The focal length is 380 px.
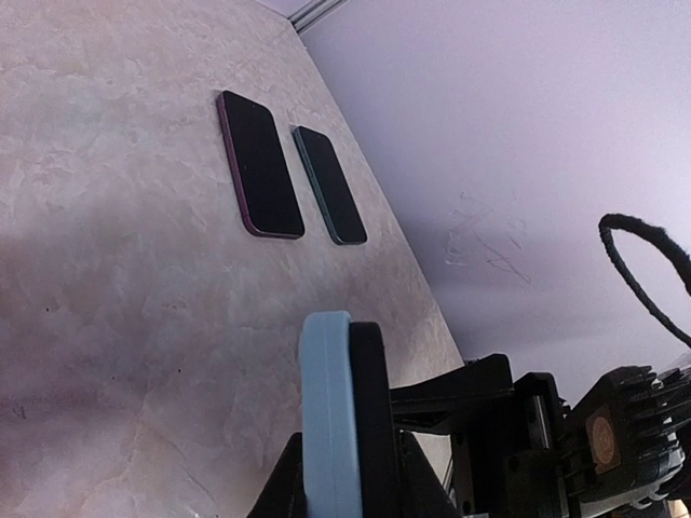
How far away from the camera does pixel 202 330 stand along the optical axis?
21.8 cm

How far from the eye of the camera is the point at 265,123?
0.35 meters

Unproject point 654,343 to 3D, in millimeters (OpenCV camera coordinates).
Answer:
(564, 154, 527)

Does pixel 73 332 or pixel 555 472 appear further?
pixel 73 332

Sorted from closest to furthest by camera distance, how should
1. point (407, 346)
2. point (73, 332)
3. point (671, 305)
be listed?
point (73, 332), point (407, 346), point (671, 305)

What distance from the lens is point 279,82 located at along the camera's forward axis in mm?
445

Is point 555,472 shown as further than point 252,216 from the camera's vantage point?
No

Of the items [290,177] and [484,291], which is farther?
[484,291]

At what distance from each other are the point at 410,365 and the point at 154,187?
1.104ft

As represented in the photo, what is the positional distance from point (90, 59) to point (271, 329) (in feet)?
0.80

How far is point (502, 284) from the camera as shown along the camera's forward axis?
62.7 cm

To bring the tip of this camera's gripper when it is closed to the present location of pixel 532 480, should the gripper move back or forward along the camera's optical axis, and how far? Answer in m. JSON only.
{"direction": "forward", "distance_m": 0.026}

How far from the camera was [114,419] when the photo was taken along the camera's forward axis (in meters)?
0.15

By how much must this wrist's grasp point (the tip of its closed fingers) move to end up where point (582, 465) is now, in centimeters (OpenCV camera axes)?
(7.5, 1.6, 0.0)

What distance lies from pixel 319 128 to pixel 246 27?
0.575 ft

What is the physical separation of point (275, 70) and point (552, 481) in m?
0.50

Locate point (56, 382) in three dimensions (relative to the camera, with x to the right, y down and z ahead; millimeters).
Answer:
(-131, 55, 131)

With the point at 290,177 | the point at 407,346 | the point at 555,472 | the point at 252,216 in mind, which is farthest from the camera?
the point at 407,346

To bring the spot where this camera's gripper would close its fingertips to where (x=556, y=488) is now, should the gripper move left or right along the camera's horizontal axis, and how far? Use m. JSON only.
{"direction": "right", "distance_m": 0.083}

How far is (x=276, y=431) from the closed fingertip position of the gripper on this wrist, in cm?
15.8

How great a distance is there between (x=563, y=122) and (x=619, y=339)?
1.295 ft

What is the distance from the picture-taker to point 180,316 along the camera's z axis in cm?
20.9

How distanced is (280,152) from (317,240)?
3.69 inches

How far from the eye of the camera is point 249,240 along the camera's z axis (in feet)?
0.95

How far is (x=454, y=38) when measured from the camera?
1.833 ft

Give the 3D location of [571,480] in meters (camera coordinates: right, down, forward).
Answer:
(0.078, 0.077, 0.101)

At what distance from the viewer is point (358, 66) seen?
2.081 ft
